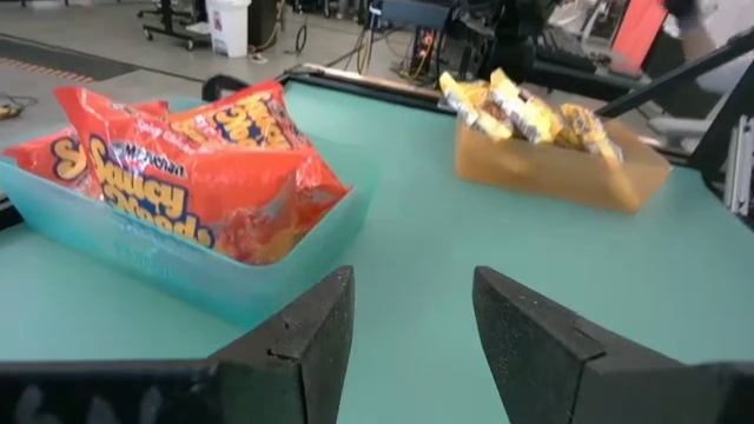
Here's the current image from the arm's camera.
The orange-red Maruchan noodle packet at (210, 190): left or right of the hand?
left
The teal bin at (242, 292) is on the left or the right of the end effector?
left
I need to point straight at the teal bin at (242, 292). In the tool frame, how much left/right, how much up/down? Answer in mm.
left 103 millimetres / down 80 millimetres
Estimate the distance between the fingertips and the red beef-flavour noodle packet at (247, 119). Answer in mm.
about 260 millimetres
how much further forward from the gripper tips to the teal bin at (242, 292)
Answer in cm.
about 12.5 centimetres
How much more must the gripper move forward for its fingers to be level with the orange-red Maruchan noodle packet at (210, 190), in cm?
about 12.1 centimetres
